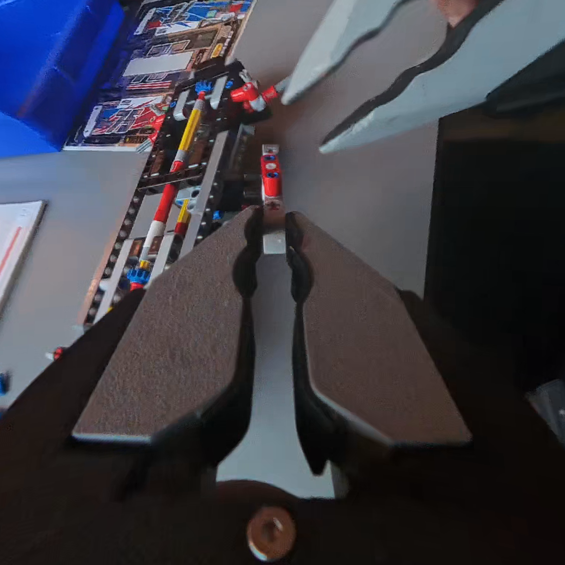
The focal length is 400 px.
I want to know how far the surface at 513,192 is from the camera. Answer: about 11.4in
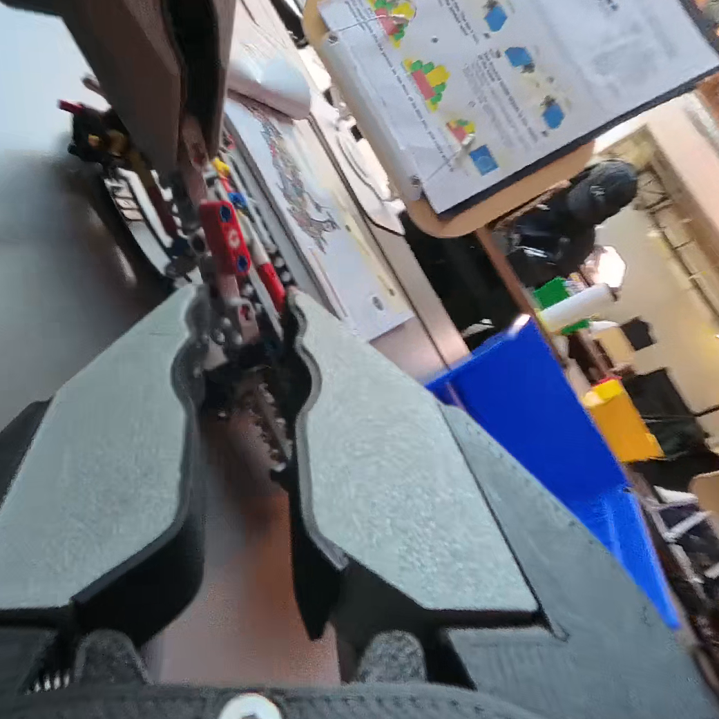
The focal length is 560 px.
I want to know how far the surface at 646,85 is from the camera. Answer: about 29.0in
